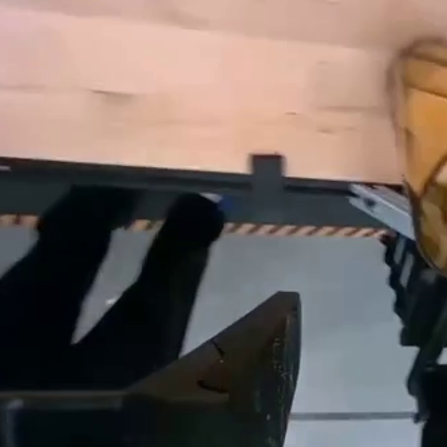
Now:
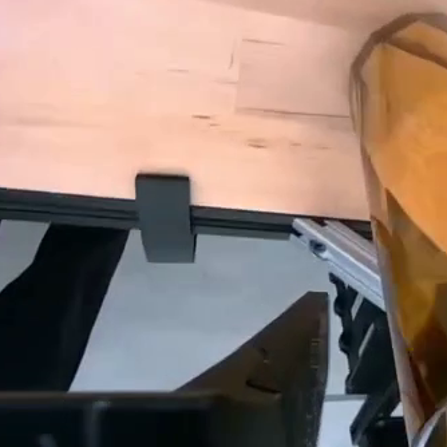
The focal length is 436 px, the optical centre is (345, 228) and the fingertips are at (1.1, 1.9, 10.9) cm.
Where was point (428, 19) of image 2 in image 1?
[433, 41]
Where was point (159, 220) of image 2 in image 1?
[265, 187]
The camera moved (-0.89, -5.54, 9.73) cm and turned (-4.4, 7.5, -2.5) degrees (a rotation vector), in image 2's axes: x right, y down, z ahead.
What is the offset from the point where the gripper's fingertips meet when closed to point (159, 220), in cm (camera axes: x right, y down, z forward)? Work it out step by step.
Match in image 1: (265, 187)
Lens distortion: small
With the camera's turn undone = (265, 187) rotated by (4.4, -7.5, 2.5) degrees = (206, 146)
Disparity in y = 146 - 220 = -74 px
Pixels from centre = 146 - 228 = -82 px
Depth = (focal length · move down - pixels from centre · move ahead) / disparity = (436 · (-5.54) - (-82) · 9.73) / (-74) = (-2415.44 - (-797.86)) / (-74) = -1617.58 / (-74) = 21.9 cm
Right of the camera = (x - centre x) · depth / focal length = (159 - 345) · 21.9 / 436 = -9.3 cm
Down from the camera = (y - centre y) · depth / focal length = (220 - 228) · 21.9 / 436 = -0.4 cm
Offset = (right, down, depth) - fingertips = (-9.3, -0.4, 21.9) - (1.1, 1.9, 10.9) = (-10.4, -2.3, 11.0) cm
Between the fingers? no
